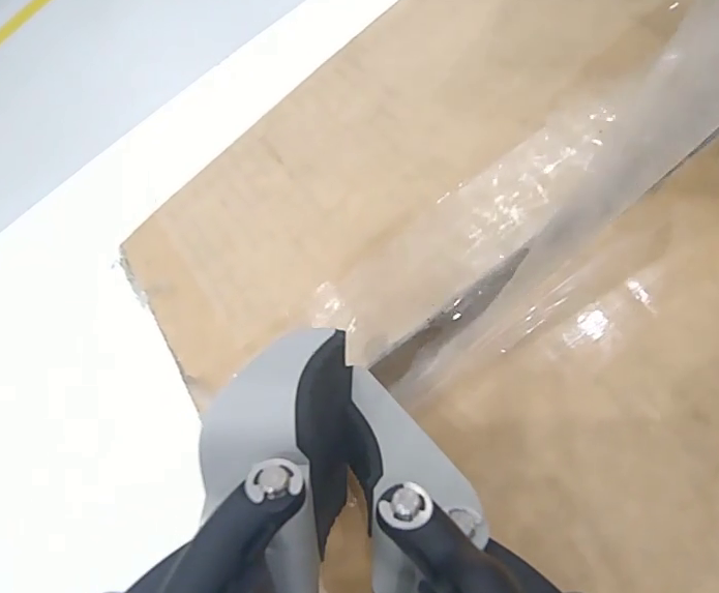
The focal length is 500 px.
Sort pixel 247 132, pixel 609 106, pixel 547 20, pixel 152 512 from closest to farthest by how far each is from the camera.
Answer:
1. pixel 609 106
2. pixel 547 20
3. pixel 247 132
4. pixel 152 512

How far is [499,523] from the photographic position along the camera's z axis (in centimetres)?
12.0

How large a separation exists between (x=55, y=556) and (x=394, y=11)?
409mm

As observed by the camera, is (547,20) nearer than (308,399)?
No

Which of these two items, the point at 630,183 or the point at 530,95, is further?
the point at 530,95

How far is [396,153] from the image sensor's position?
17.3 cm

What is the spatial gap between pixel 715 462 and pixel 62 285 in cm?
47.2

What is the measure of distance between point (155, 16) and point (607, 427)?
5.975ft

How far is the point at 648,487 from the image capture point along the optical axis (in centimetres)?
11.6

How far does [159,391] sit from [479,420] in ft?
0.976

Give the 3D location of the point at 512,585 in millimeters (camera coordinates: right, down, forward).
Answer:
(24, 44, 71)

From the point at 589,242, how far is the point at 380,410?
0.076 meters

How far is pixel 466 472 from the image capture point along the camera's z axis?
4.97 inches

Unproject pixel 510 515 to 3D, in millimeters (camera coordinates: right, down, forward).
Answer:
(39, 56, 120)

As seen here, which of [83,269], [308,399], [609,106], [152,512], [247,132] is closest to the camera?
[308,399]

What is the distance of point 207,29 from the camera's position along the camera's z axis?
1476 mm

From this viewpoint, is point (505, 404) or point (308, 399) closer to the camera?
point (308, 399)

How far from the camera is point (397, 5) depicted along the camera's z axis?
203 millimetres

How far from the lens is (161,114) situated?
0.466 meters

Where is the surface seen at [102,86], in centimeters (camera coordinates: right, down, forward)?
(-76.5, -62.6, 152.2)

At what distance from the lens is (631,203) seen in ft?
0.464

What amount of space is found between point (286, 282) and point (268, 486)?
90 mm

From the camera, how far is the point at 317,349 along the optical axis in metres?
0.118
